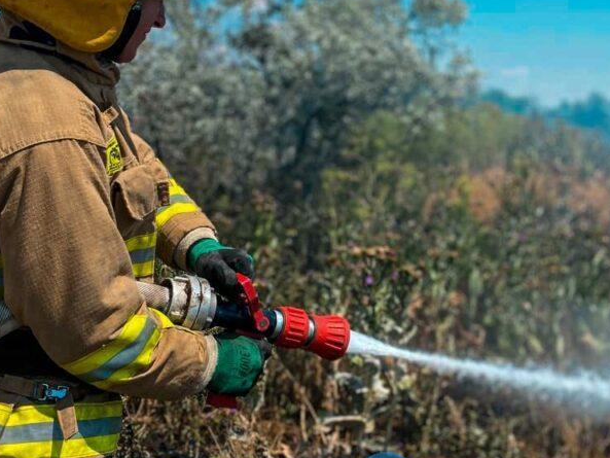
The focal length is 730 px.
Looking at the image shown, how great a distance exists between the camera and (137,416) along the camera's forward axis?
309cm

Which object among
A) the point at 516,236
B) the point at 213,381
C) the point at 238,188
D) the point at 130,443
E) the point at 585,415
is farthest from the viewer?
the point at 238,188

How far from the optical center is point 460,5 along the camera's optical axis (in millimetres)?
11583

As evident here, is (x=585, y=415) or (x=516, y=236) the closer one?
(x=585, y=415)

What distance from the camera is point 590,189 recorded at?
1653cm

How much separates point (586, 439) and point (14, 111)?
4.60 m

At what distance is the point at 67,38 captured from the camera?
59.6 inches

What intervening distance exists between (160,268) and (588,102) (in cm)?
6987

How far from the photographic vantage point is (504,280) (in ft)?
20.2

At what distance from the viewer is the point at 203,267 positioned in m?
1.95

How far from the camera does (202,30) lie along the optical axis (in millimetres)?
8858

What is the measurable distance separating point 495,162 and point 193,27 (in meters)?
9.75

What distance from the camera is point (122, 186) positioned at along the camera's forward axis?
1.54m

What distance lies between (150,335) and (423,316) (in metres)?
4.10

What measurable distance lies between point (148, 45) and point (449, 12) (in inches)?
216

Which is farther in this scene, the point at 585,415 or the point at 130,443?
the point at 585,415

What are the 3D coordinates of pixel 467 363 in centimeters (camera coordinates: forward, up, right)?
(339, -61, 74)

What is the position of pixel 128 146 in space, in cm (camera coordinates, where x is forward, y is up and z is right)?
(170, 19, -41)

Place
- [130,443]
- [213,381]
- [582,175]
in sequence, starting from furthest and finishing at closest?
1. [582,175]
2. [130,443]
3. [213,381]

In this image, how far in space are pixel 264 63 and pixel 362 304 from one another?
6153 millimetres

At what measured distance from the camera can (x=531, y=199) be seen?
705 centimetres

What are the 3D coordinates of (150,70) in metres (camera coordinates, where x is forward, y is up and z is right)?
(7.97, 1.74, -1.69)

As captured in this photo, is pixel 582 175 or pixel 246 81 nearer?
pixel 246 81
